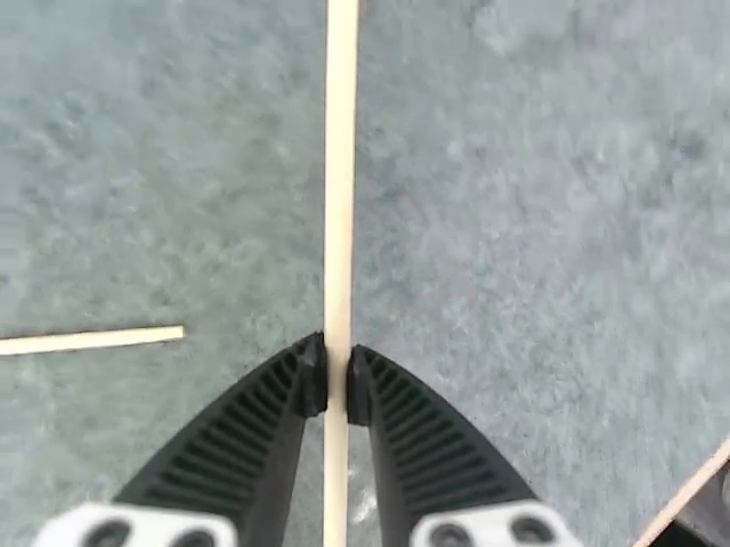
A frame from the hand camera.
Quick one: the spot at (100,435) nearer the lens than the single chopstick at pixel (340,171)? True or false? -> False.
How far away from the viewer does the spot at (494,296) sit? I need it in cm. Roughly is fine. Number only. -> 21
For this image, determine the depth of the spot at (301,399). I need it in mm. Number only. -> 115
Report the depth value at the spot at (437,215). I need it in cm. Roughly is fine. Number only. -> 21
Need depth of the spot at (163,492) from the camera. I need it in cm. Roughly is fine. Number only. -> 8
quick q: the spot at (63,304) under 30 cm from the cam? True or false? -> True.
